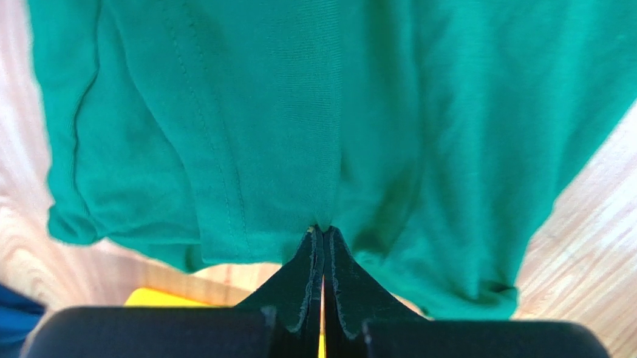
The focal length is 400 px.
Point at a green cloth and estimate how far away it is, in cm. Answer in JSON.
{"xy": [387, 101], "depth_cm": 14.4}
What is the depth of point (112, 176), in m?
0.18
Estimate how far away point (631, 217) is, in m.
0.17
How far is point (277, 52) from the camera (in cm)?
13.8
